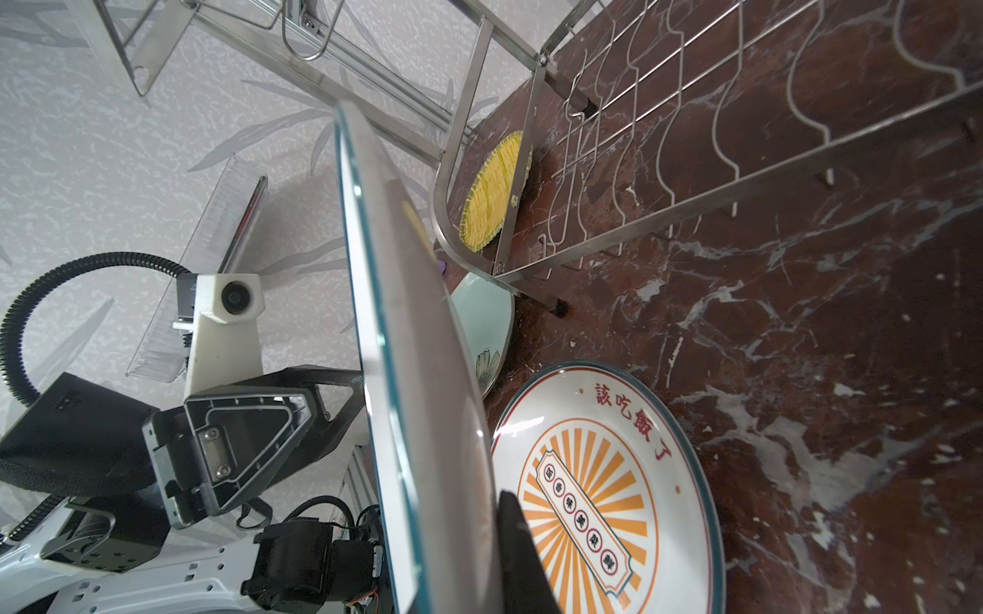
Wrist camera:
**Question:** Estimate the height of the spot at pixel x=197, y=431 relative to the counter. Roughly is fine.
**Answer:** about 238 mm

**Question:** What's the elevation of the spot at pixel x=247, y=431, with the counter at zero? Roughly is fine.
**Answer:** about 215 mm

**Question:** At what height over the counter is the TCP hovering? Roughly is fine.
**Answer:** about 159 mm

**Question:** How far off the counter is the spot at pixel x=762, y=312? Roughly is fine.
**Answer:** about 0 mm

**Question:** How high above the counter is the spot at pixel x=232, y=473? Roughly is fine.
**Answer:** about 215 mm

